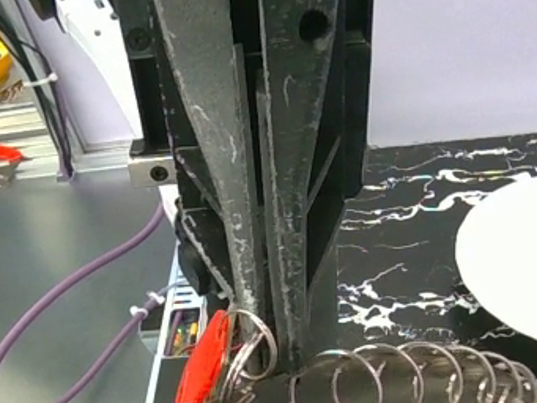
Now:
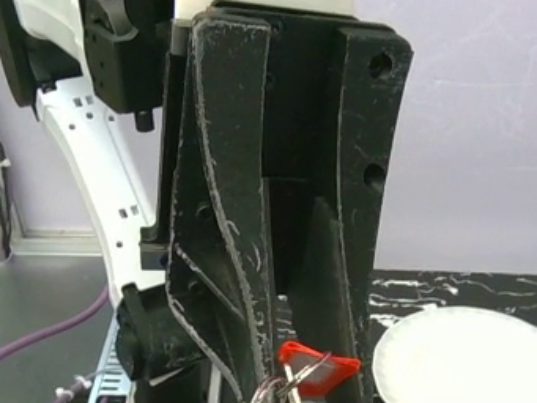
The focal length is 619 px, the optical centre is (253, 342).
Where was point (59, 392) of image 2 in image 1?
[133, 311]
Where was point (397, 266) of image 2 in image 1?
[483, 133]
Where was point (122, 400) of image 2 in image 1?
[196, 313]
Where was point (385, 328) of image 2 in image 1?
[469, 207]
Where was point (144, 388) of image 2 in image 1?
[213, 301]
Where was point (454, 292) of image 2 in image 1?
out of view
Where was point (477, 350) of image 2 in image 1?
out of view
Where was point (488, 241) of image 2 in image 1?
out of view
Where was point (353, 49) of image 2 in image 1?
moved
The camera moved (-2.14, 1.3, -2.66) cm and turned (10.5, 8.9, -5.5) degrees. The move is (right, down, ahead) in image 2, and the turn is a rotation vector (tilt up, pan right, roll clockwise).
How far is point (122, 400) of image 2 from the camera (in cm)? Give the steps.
In image 1: (196, 313)
Lens distortion: small
With the camera's turn undone = (196, 313) rotated by (-10.5, -8.9, 5.5) degrees = (93, 417)
Shift in x = 93 − 122 = -29 px
Pixels from centre = 93 − 253 = -160 px
Depth = (focal length × move right − pixels from centre × move ahead) / shift = (619 × (-2.14) − (-160) × (-2.66)) / (-29) = (-1324.66 − 425.6) / (-29) = -1750.26 / (-29) = 60.4 cm
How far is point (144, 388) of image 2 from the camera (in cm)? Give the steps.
In image 1: (213, 301)
Lens distortion: small
With the camera's turn undone = (213, 301) rotated by (-10.5, -8.9, 5.5) degrees = (113, 407)
Shift in x = 113 − 144 = -31 px
Pixels from centre = 113 − 253 = -140 px
Depth = (focal length × move right − pixels from centre × move ahead) / shift = (619 × (-2.14) − (-140) × (-2.66)) / (-31) = (-1324.66 − 372.4) / (-31) = -1697.06 / (-31) = 54.7 cm
